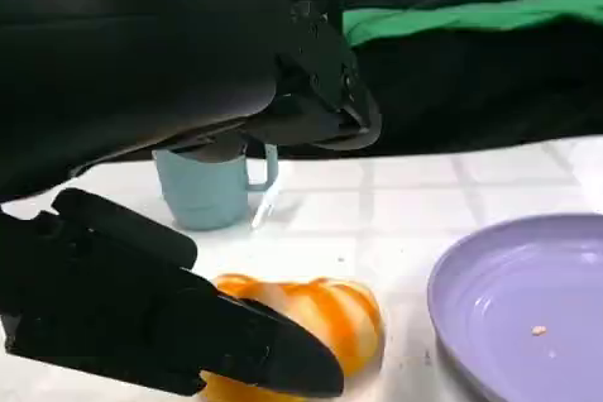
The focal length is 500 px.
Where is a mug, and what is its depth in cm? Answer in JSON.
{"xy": [209, 185], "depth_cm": 39.9}
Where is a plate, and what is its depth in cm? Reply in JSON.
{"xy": [582, 336], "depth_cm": 25.3}
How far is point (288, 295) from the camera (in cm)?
23.8
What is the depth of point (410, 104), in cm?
74.4
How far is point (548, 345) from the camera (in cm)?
25.0
